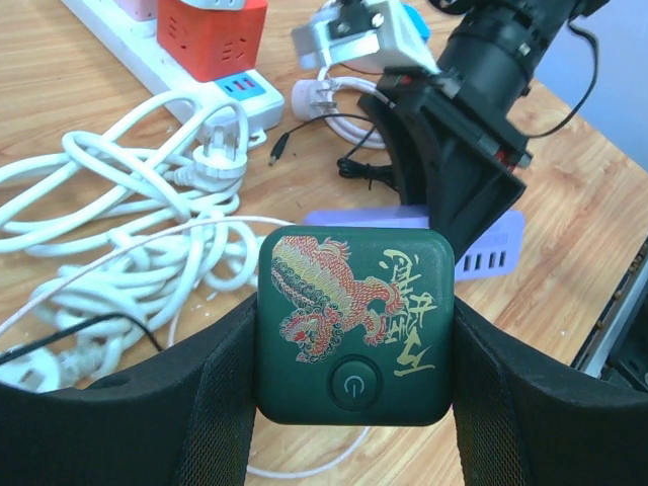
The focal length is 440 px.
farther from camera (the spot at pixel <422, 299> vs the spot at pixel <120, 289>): The spot at pixel <120, 289>.
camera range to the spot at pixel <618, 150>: 58 centimetres.
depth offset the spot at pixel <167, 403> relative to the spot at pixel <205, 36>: -25 centimetres.
